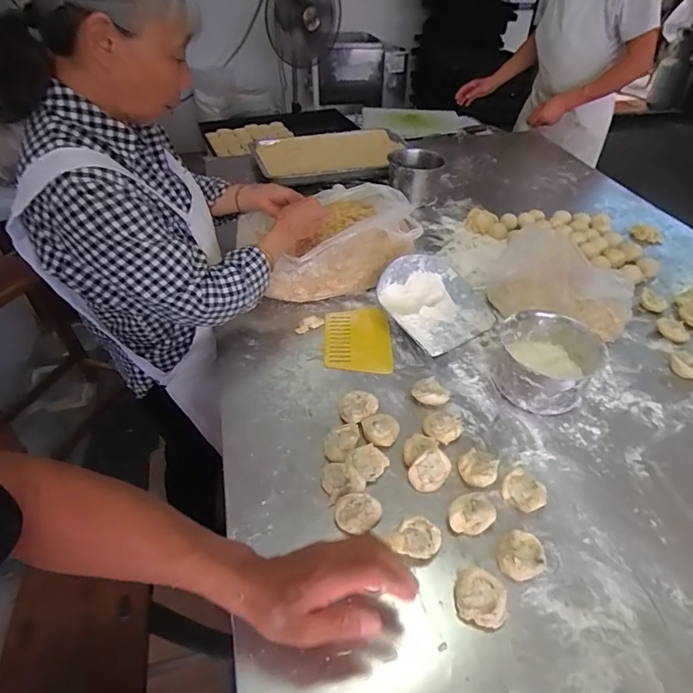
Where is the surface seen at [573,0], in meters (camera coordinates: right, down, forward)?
(0.807, -1.226, 1.563)

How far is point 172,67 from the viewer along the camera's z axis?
25.93 inches

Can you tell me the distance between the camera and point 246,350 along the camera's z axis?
79.6 cm

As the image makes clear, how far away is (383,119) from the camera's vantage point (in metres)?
2.001

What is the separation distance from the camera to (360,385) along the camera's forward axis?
0.753 metres

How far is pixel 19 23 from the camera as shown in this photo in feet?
2.019

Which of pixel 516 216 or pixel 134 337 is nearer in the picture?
pixel 134 337

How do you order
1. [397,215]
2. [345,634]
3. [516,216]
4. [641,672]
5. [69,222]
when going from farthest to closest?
[516,216] → [397,215] → [69,222] → [641,672] → [345,634]

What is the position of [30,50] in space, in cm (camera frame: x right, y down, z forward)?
(-46.6, -43.7, 67.5)

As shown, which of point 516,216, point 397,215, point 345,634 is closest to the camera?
point 345,634

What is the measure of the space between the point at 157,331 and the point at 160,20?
0.497m

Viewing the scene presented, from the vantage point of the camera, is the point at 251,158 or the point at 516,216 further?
the point at 251,158

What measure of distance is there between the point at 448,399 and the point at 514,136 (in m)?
1.401

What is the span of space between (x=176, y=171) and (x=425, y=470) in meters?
0.705

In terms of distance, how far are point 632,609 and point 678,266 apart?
81.4cm

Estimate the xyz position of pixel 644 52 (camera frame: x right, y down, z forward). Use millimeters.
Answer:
(1020, -1005, 1504)

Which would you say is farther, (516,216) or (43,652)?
(516,216)

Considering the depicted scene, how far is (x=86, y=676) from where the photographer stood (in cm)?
67.1

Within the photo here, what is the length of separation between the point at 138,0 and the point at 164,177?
0.244 meters

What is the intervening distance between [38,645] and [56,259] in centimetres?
55.5

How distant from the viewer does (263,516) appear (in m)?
0.572

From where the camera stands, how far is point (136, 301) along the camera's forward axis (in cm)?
70.9

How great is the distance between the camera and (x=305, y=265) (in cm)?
84.9
